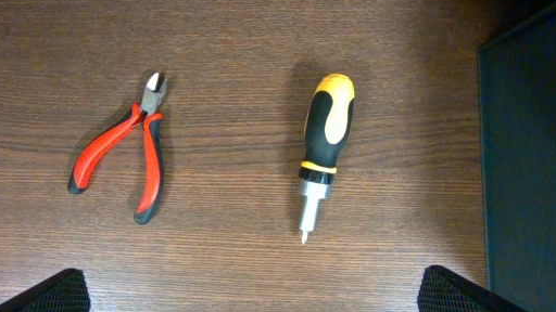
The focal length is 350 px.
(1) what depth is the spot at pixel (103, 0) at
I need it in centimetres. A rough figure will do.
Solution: I'd estimate 26cm.
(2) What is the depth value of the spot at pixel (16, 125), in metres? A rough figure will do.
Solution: Close to 0.26m.
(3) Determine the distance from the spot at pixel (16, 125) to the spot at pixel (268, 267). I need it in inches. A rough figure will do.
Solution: 9in or so.
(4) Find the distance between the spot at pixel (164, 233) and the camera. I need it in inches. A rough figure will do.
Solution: The camera is 10in from the spot at pixel (164, 233).
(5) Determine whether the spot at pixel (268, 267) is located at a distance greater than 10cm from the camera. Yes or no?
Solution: yes
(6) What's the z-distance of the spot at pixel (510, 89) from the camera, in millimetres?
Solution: That's 236mm.
